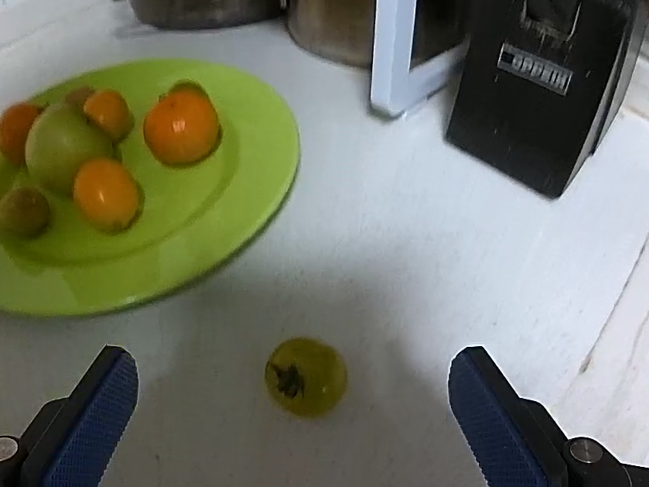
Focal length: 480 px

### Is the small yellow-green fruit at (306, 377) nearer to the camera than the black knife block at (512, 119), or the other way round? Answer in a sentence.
In this photo, of the black knife block at (512, 119) and the small yellow-green fruit at (306, 377), the one closer to the camera is the small yellow-green fruit.

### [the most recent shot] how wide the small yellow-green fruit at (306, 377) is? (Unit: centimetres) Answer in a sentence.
The physical width of the small yellow-green fruit at (306, 377) comes out to 2.9 cm.

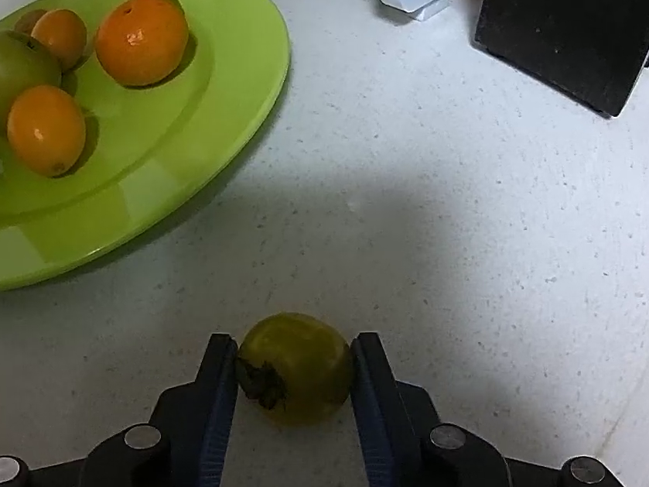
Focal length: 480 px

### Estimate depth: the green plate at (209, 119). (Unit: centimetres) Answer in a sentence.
From the lens, the green plate at (209, 119) is about 17.5 cm away.

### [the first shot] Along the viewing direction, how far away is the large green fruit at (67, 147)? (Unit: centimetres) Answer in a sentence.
The estimated depth of the large green fruit at (67, 147) from the camera is 22.5 cm.

